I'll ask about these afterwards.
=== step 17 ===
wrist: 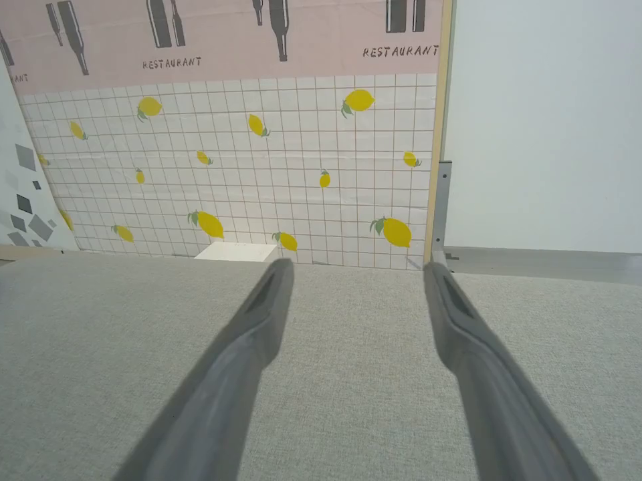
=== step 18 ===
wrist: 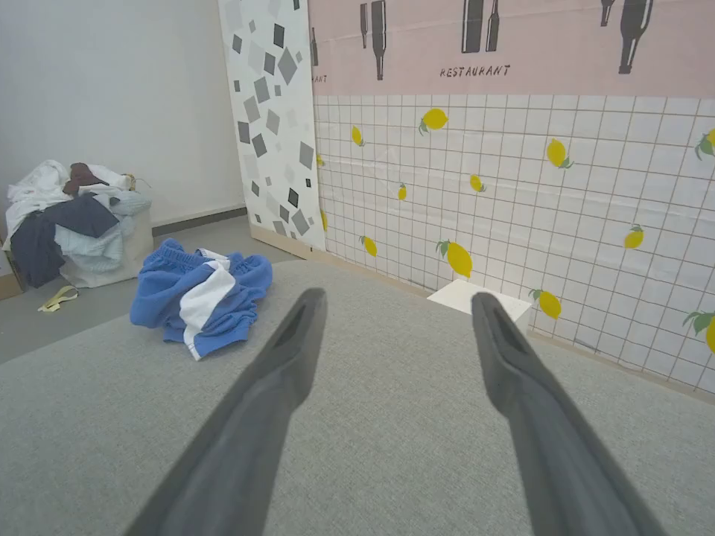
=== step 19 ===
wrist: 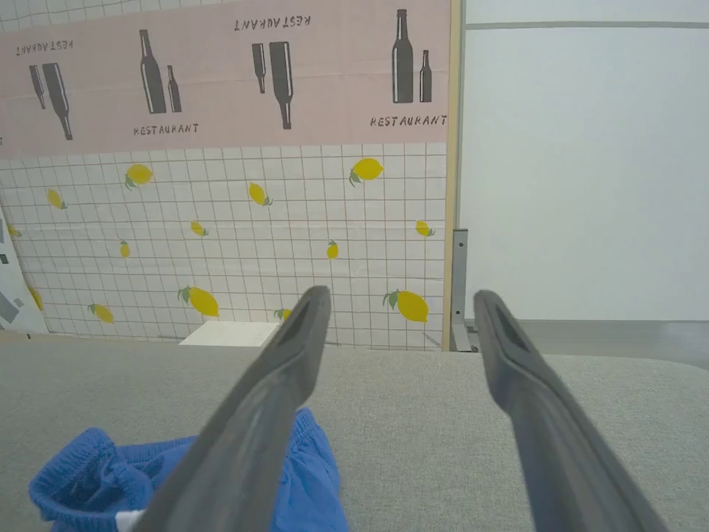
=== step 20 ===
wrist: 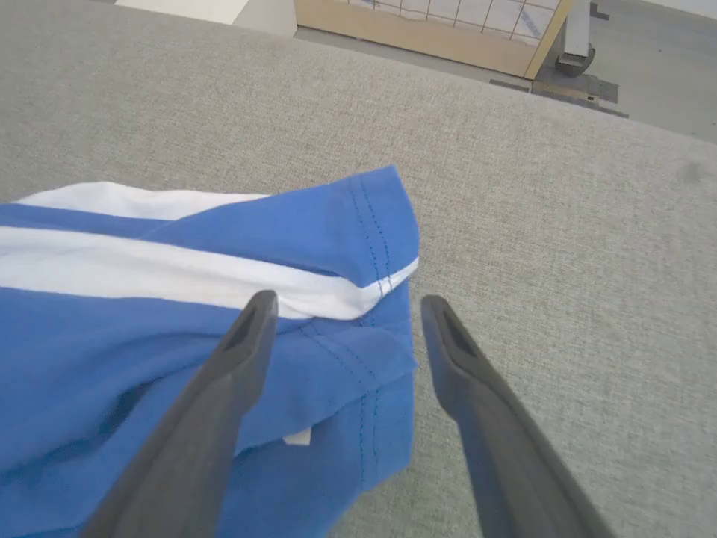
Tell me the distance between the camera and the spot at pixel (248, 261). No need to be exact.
14 centimeters

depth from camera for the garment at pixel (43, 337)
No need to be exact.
12 centimeters

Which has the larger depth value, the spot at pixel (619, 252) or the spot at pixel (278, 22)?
the spot at pixel (278, 22)

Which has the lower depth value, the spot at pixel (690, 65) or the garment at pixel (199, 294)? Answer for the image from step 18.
the garment at pixel (199, 294)

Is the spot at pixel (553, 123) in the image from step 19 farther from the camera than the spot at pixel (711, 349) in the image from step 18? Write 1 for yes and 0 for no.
1

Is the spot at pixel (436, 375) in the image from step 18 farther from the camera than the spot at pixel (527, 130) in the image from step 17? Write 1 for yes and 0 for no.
0

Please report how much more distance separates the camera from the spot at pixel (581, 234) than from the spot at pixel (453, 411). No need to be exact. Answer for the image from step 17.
70 centimeters

